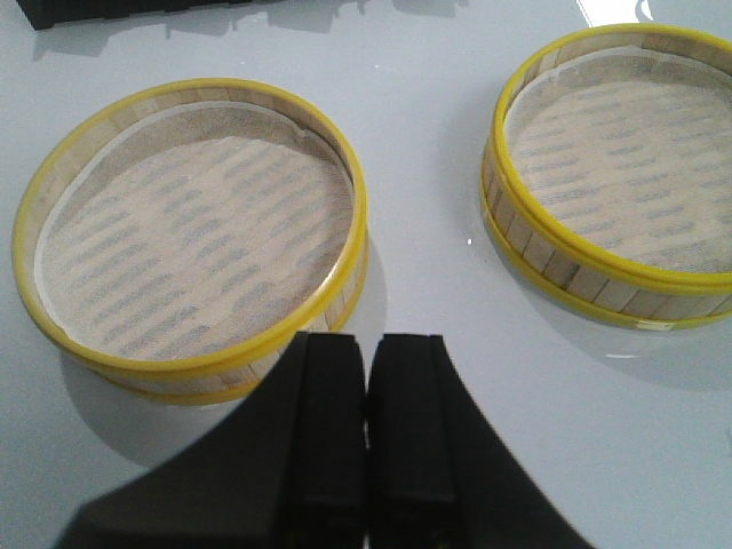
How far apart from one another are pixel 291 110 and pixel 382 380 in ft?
1.088

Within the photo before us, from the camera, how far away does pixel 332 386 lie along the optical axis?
96 mm

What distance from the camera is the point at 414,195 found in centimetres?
43.1

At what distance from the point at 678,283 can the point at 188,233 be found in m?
0.307

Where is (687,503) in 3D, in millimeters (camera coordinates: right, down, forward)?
(182, 145, 321)

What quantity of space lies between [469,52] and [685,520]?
390 millimetres

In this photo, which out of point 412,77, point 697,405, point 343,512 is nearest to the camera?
point 343,512

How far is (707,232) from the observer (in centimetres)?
37.3

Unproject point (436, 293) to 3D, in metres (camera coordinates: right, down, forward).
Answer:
(0.048, 0.031, 0.389)

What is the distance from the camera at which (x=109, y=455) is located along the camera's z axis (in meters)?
0.343

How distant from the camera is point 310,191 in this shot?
1.303 feet

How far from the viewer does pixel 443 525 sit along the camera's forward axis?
0.072 metres

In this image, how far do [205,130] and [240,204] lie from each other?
7.3 centimetres

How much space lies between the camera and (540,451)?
0.337m

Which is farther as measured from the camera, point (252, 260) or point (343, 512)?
point (252, 260)

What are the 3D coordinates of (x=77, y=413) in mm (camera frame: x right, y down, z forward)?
(-182, 104, 356)

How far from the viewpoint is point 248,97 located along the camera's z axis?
410 millimetres

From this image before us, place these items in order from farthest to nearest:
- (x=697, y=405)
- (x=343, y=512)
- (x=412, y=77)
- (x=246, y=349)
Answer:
(x=412, y=77), (x=697, y=405), (x=246, y=349), (x=343, y=512)

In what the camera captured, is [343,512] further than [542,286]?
No

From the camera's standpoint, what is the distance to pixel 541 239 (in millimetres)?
350

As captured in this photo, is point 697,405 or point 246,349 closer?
point 246,349

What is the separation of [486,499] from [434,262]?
332mm
